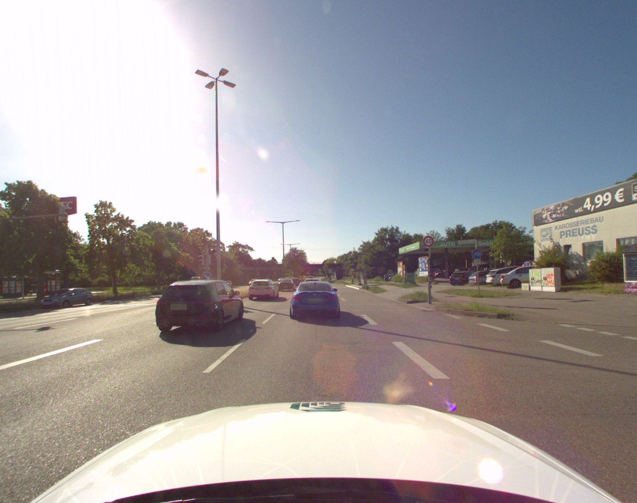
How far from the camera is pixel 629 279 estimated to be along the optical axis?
1608cm

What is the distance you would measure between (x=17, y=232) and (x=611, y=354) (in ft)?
134

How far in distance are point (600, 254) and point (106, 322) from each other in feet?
85.4

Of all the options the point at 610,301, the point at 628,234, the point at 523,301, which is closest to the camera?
the point at 610,301

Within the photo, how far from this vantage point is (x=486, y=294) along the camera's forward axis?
20.0 meters

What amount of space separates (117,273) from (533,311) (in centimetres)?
4783

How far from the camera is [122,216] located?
4416 centimetres

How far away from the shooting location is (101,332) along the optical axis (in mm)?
9832

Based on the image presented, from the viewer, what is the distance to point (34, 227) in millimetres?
30723

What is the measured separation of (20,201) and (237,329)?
32.4 metres

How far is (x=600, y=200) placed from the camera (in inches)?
915

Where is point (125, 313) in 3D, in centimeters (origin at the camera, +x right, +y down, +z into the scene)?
(-992, 314, 1670)

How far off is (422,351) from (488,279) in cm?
2497

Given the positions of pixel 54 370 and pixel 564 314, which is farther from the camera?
pixel 564 314

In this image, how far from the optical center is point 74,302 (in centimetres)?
2539

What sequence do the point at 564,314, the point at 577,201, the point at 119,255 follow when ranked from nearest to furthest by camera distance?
the point at 564,314 → the point at 577,201 → the point at 119,255

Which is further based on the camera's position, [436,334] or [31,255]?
[31,255]

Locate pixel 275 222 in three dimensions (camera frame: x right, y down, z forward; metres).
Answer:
(-8.15, -5.18, 62.84)

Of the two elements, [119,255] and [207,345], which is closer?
[207,345]

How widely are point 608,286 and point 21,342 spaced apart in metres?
24.9

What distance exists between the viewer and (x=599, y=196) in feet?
75.7

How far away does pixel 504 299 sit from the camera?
713 inches

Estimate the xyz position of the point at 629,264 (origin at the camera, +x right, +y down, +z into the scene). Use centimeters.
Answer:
(1471, 64, 1611)
